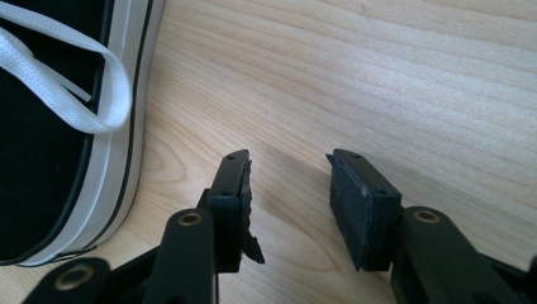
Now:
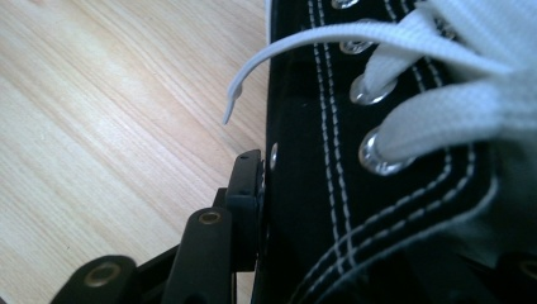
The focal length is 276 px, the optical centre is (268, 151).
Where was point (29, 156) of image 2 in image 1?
out of view
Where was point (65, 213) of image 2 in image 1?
out of view
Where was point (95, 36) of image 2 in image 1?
out of view
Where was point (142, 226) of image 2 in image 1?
out of view
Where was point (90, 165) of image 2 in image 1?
out of view
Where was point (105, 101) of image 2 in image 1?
out of view
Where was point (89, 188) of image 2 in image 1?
out of view
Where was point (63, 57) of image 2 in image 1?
out of view
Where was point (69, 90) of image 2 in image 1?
out of view
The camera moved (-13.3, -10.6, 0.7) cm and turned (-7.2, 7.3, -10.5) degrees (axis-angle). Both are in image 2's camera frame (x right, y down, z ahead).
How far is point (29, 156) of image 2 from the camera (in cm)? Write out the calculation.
Match in image 1: out of view, so can't triangulate
Estimated depth ≈ 14.0 cm
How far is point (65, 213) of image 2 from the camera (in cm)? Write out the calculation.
Match in image 1: out of view, so can't triangulate
Estimated depth ≈ 13.6 cm
